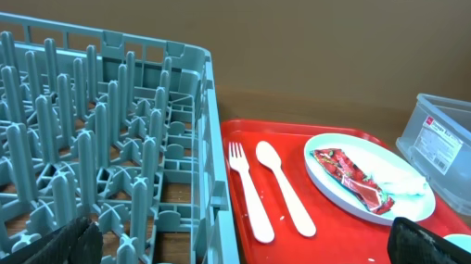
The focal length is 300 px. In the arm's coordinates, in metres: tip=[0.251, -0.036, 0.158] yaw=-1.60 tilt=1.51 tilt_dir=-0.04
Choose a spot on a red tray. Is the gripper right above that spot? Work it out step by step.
Red tray: pixel (272, 256)
Where the gripper would land: below the picture
Error right in the picture: about 0.064 m
Error up in the picture: about 0.123 m
Picture right, in the arm's axes = (cos(yaw), sin(yaw)) = (cos(-1.60), sin(-1.60)) = (-0.029, -1.000)
Picture up, in the arm's axes = (-sin(yaw), cos(yaw)) = (1.000, -0.029)
Move = error right * picture right + error up * picture up = 0.064 * (-0.029, -1.000) + 0.123 * (1.000, -0.029) = (0.121, -0.068) m
New position = tip + move = (0.251, -0.036) + (0.121, -0.068) = (0.372, -0.104) m
Length of the move = sqrt(0.121^2 + (-0.068)^2) = 0.139 m
Lined up (within 0.02 m)? 0.139 >= 0.02, so no
